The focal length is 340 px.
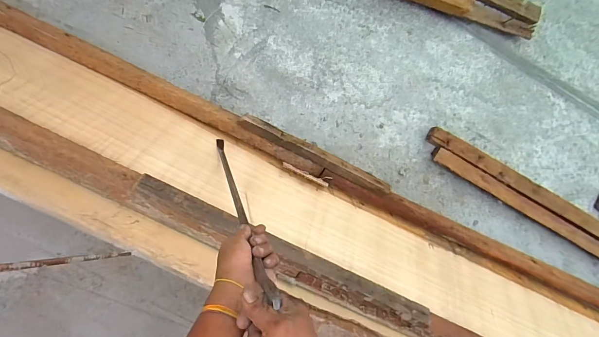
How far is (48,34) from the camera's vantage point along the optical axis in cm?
97.7

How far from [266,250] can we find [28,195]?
1.778 feet

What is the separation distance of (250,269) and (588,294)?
135.9 cm

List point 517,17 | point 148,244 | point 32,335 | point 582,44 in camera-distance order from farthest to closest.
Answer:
point 582,44
point 517,17
point 32,335
point 148,244

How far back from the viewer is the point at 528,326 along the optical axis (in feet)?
3.366

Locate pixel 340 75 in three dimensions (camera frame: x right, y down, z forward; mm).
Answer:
(140, -322, 1180)

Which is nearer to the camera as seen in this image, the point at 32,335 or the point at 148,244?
the point at 148,244

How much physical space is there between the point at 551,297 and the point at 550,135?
587 mm

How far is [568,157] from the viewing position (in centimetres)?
131.4

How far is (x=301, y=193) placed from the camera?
1038 mm

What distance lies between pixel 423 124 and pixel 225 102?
2.280ft

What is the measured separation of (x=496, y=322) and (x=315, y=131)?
792mm

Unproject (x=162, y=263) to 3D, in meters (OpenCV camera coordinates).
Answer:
(-0.280, 0.194, 0.699)

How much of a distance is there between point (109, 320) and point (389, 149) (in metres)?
1.035

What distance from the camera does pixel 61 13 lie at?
3.470ft

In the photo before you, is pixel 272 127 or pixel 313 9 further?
pixel 313 9

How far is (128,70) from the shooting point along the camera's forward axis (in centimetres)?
99.7

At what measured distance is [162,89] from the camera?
101.4 centimetres

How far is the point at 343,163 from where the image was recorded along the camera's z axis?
1046mm

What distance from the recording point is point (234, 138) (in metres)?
1.058

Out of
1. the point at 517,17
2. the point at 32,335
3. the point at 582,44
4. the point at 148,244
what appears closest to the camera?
the point at 148,244

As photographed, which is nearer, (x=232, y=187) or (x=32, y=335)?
(x=232, y=187)

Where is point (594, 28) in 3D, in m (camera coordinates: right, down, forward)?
(1.191, -0.562, 1.377)
